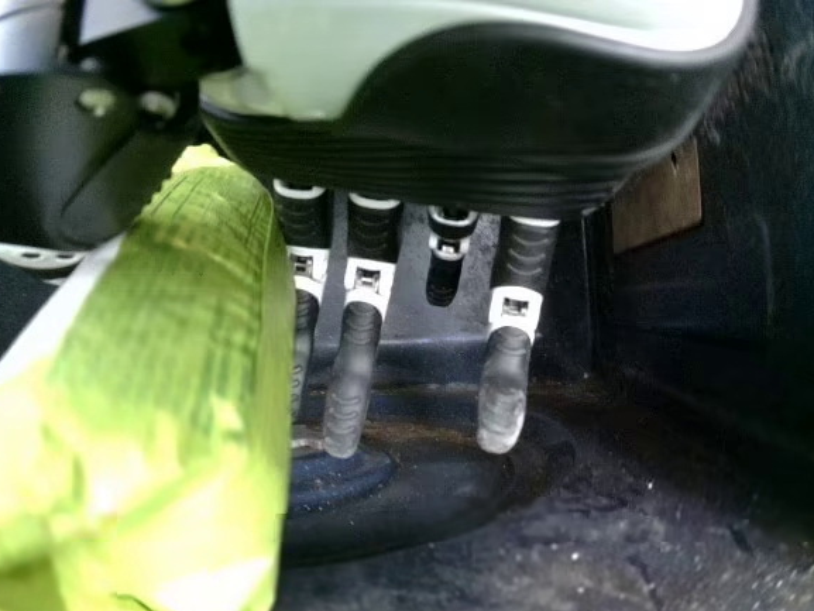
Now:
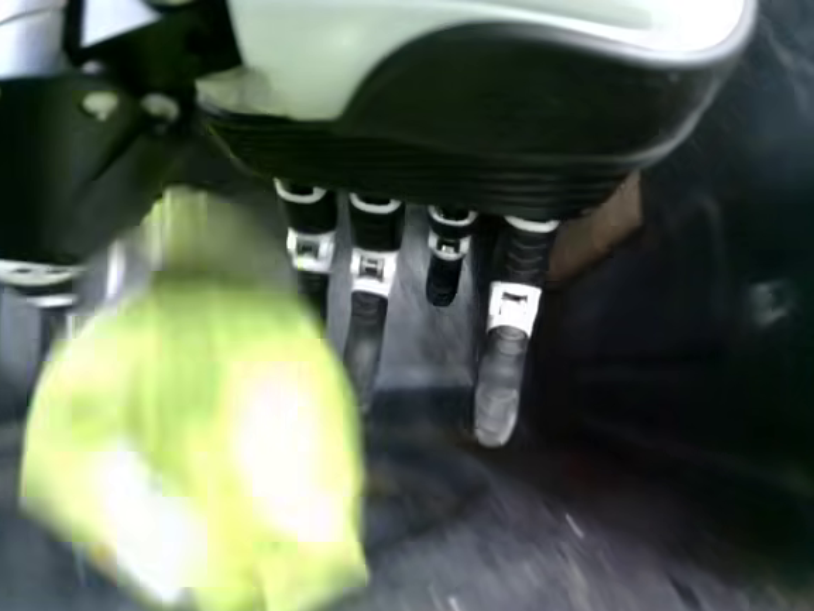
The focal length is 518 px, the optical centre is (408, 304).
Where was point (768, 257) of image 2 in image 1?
[811, 272]
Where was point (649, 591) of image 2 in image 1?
[716, 543]
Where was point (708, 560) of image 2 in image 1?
[760, 517]
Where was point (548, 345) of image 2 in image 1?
[610, 307]
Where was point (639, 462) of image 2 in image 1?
[701, 425]
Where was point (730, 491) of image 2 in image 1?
[777, 459]
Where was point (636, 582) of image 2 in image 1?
[705, 535]
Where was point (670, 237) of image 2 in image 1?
[727, 234]
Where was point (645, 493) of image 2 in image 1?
[707, 454]
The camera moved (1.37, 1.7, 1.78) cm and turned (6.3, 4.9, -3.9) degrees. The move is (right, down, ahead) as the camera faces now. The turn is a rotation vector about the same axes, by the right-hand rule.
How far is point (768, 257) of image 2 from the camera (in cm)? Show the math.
In image 1: (811, 272)
Lens distortion: too large to triangulate
Estimated depth ≈ 7.7 cm
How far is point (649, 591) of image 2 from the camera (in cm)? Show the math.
In image 1: (716, 543)
Lens distortion: too large to triangulate
Estimated depth ≈ 6.6 cm
